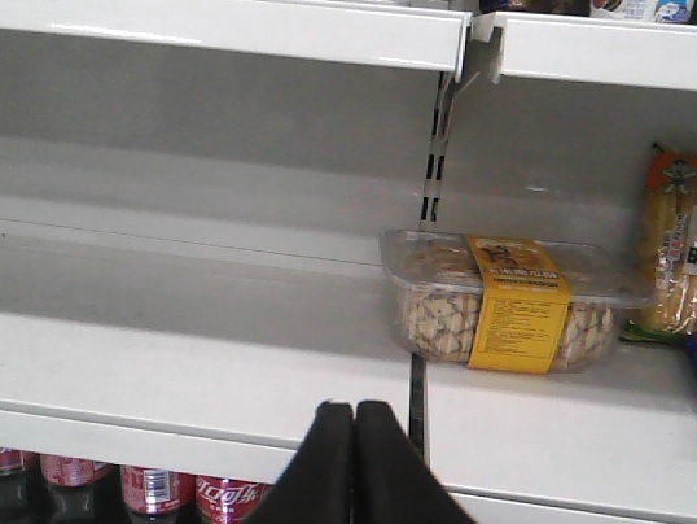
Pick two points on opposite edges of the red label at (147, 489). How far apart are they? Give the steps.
True span ≈ 7.1 cm
Edges: (122, 489), (193, 489)
Span in the image = 193 − 122 = 71 px
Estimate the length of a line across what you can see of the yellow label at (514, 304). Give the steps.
True span ≈ 7.1 cm
Edges: (482, 304), (568, 304)
Span in the image = 568 − 482 = 86 px
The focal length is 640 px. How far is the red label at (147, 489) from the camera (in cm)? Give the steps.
Distance = focal length × true span ÷ span in the image = 640 × 7.1 ÷ 71 = 64.0 cm
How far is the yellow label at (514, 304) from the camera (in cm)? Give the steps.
Distance = focal length × true span ÷ span in the image = 640 × 7.1 ÷ 86 = 52.8 cm
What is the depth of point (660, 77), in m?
0.321
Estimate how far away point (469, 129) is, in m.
0.701
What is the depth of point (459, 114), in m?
0.697
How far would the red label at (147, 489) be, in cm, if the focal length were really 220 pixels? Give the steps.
Distance = focal length × true span ÷ span in the image = 220 × 7.1 ÷ 71 = 22.0 cm
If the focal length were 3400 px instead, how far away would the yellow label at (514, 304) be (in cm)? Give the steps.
Distance = focal length × true span ÷ span in the image = 3400 × 7.1 ÷ 86 = 280.7 cm
